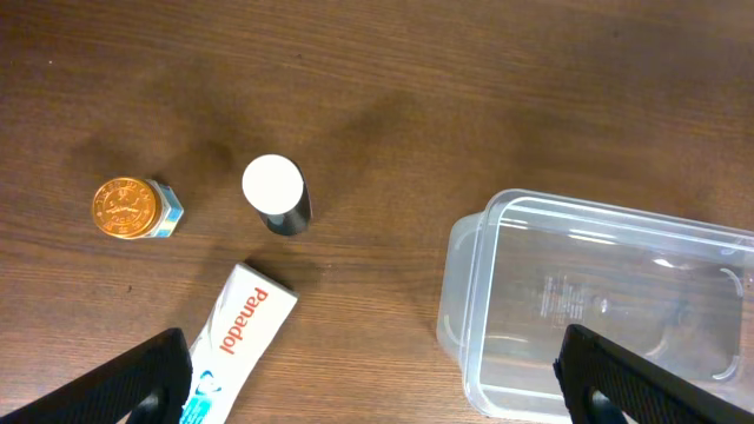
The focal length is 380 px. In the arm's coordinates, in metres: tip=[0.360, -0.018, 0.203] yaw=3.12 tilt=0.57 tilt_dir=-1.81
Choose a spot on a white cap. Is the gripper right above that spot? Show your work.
White cap: at (275, 196)
Spot straight below the gripper: (341, 281)
Offset right in the image ≈ -0.039 m
Offset up in the image ≈ 0.052 m
Image right, in the arm's axes = (cos(yaw), sin(yaw)) = (cos(3.12), sin(3.12)) = (-1.000, 0.022)
Image up, in the arm's axes = (-sin(yaw), cos(yaw)) = (-0.022, -1.000)
Move = offset right * image right + offset up * image up = -0.039 * (-1.000, 0.022) + 0.052 * (-0.022, -1.000) = (0.038, -0.053) m
Target = tip + move = (0.360, -0.018) + (0.038, -0.053) = (0.398, -0.071) m
Length of the move = sqrt(0.038^2 + (-0.053)^2) = 0.065 m
Lined up (within 0.02 m)? 0.065 >= 0.02, so no
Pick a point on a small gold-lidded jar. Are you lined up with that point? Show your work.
Small gold-lidded jar: at (134, 209)
Spot straight below the gripper: (341, 281)
Offset right in the image ≈ -0.133 m
Offset up in the image ≈ 0.049 m
Image right, in the arm's axes = (cos(yaw), sin(yaw)) = (cos(3.12), sin(3.12)) = (-1.000, 0.022)
Image up, in the arm's axes = (-sin(yaw), cos(yaw)) = (-0.022, -1.000)
Move = offset right * image right + offset up * image up = -0.133 * (-1.000, 0.022) + 0.049 * (-0.022, -1.000) = (0.132, -0.052) m
Target = tip + move = (0.360, -0.018) + (0.132, -0.052) = (0.492, -0.070) m
Length of the move = sqrt(0.132^2 + (-0.052)^2) = 0.142 m
Lined up (within 0.02 m)? 0.142 >= 0.02, so no
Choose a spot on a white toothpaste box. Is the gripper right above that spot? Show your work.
White toothpaste box: at (236, 342)
Spot straight below the gripper: (341, 281)
Offset right in the image ≈ -0.073 m
Offset up in the image ≈ -0.039 m
Image right, in the arm's axes = (cos(yaw), sin(yaw)) = (cos(3.12), sin(3.12)) = (-1.000, 0.022)
Image up, in the arm's axes = (-sin(yaw), cos(yaw)) = (-0.022, -1.000)
Move = offset right * image right + offset up * image up = -0.073 * (-1.000, 0.022) + (-0.039) * (-0.022, -1.000) = (0.074, 0.037) m
Target = tip + move = (0.360, -0.018) + (0.074, 0.037) = (0.434, 0.019) m
Length of the move = sqrt(0.074^2 + 0.037^2) = 0.083 m
Lined up (within 0.02 m)? 0.083 >= 0.02, so no
